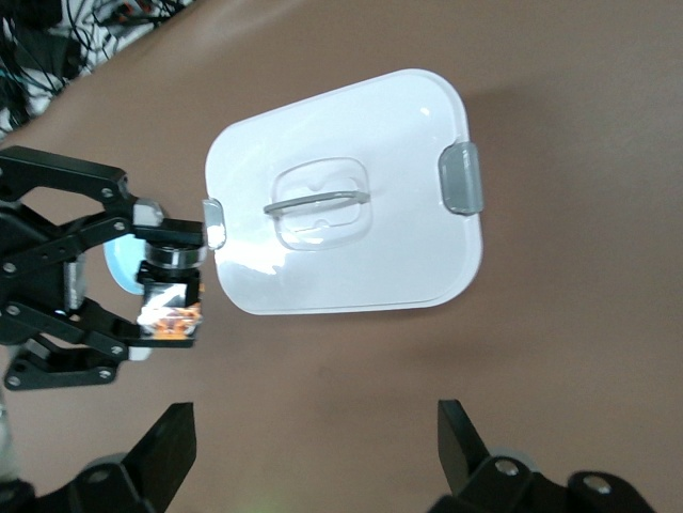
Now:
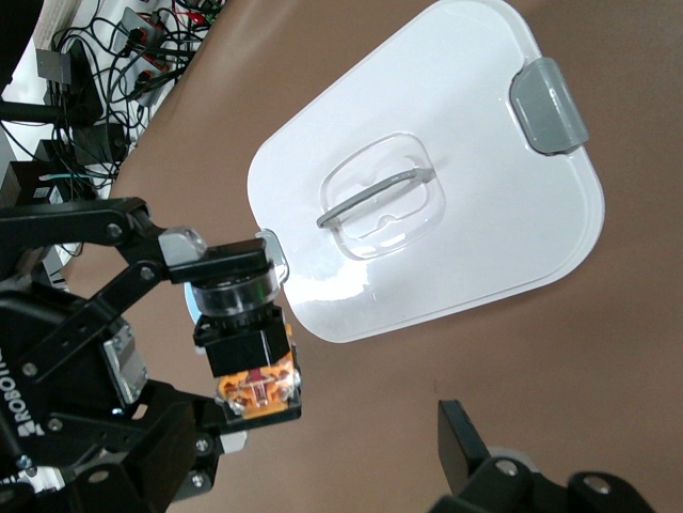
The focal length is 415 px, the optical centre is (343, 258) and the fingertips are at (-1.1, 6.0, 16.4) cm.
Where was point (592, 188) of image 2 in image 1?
[476, 245]
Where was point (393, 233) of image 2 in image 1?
[323, 235]
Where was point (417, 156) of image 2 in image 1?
[360, 181]
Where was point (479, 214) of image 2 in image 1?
[393, 240]
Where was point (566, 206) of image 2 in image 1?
[454, 253]
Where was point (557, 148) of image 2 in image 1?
[460, 210]
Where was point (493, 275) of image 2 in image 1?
[389, 289]
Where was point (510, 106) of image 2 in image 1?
[437, 168]
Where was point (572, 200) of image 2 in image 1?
[459, 250]
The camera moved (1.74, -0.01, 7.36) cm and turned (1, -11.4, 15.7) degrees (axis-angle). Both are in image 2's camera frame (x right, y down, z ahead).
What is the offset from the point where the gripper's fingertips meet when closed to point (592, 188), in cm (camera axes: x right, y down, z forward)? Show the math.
Match in image 1: (476, 245)
Lens distortion: small, but there's too little parallax to triangulate reliably
Depth by eye ~ 28.9 cm
Right of the camera ~ 17.6 cm
Down from the camera ~ -4.9 cm
From the fingertips = (right, down, depth) - fingertips = (17.6, -4.9, 28.9) - (-1.1, 6.0, 16.4) = (18.7, -10.9, 12.5) cm
Would the fingertips close on that exact spot? no
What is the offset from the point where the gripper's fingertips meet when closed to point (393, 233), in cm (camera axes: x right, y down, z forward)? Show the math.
Match in image 1: (323, 235)
Lens distortion: small
With the camera's turn undone = (323, 235) rotated by (-1, 11.4, -15.7) degrees = (400, 237)
Disparity in x = 400 - 393 = 7 px, too small to triangulate
Depth by eye ~ 38.3 cm
Right of the camera = (x - centre x) * depth / focal length = (393 - 343) * 38.3 / 415 = 4.6 cm
Down from the camera = (y - centre y) * depth / focal length = (233 - 258) * 38.3 / 415 = -2.3 cm
From the fingertips = (right, down, depth) - fingertips = (4.6, -2.3, 38.3) - (-1.1, 6.0, 16.4) = (5.7, -8.3, 21.9) cm
Would the fingertips close on that exact spot? no
